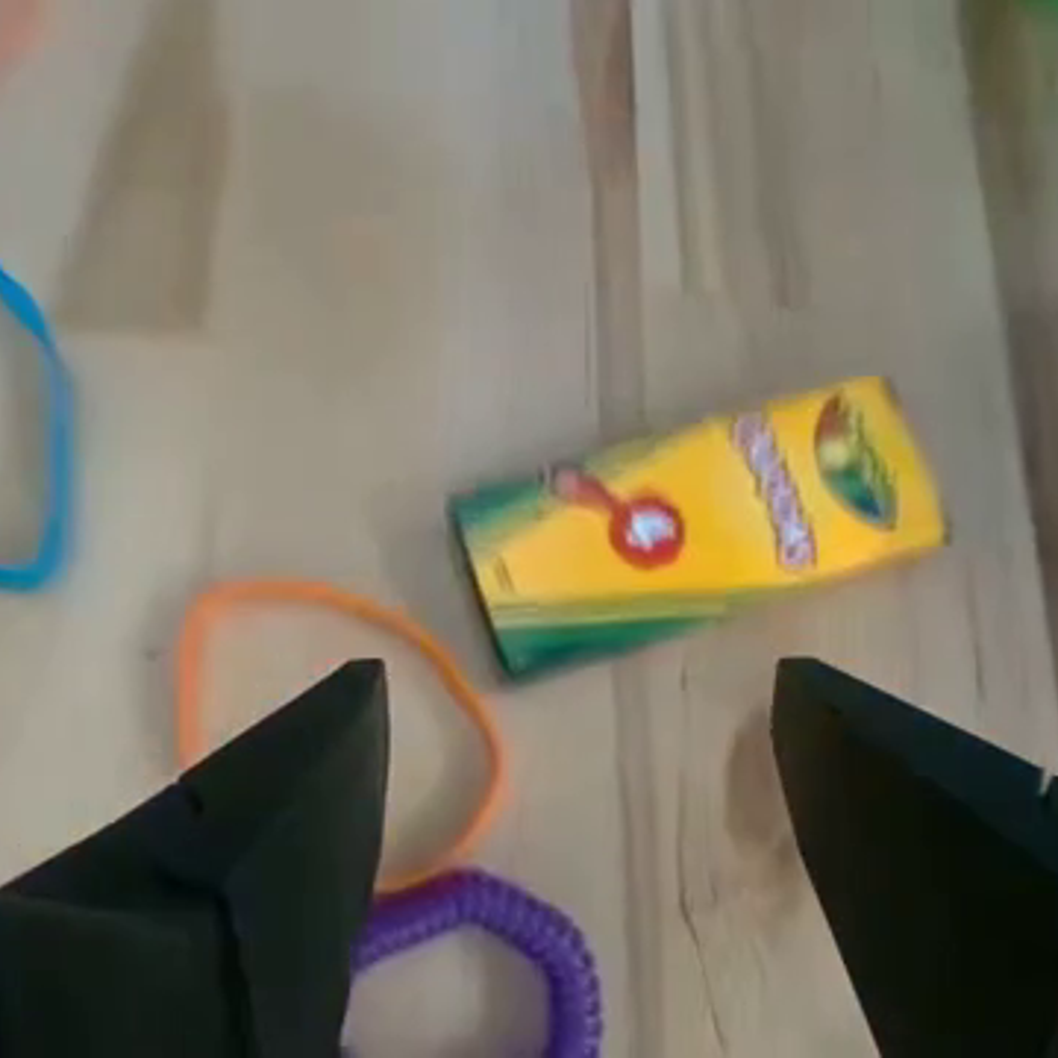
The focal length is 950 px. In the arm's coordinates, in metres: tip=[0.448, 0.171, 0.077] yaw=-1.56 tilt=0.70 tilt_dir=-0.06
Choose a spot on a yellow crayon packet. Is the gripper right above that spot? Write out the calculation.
Yellow crayon packet: at (695, 530)
Going straight down, the gripper lands at: (539, 758)
Gap right in the image ≈ 0.030 m
Gap up in the image ≈ 0.043 m
Image right, in the arm's axes = (cos(yaw), sin(yaw)) = (cos(-1.56), sin(-1.56)) = (0.011, -1.000)
Image up, in the arm's axes = (-sin(yaw), cos(yaw)) = (1.000, 0.011)
Move = gap right × image right + gap up × image up = 0.030 × (0.011, -1.000) + 0.043 × (1.000, 0.011) = (0.043, -0.030) m
Goal = tip + move = (0.448, 0.171) + (0.043, -0.030) = (0.491, 0.141) m
Distance to move = √(0.043² + (-0.030)²) = 0.052 m
Lined up (within 0.02 m)? 0.052 ≥ 0.02, so no
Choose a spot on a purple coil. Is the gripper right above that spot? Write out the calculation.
Purple coil: at (492, 956)
Going straight down, the gripper lands at: (539, 758)
Gap right in the image ≈ -0.008 m
Gap up in the image ≈ -0.035 m
Image right, in the arm's axes = (cos(yaw), sin(yaw)) = (cos(-1.56), sin(-1.56)) = (0.011, -1.000)
Image up, in the arm's axes = (-sin(yaw), cos(yaw)) = (1.000, 0.011)
Move = gap right × image right + gap up × image up = -0.008 × (0.011, -1.000) + (-0.035) × (1.000, 0.011) = (-0.035, 0.008) m
Goal = tip + move = (0.448, 0.171) + (-0.035, 0.008) = (0.413, 0.179) m
Distance to move = √((-0.035)² + 0.008²) = 0.036 m
Lined up (within 0.02 m)? 0.036 ≥ 0.02, so no
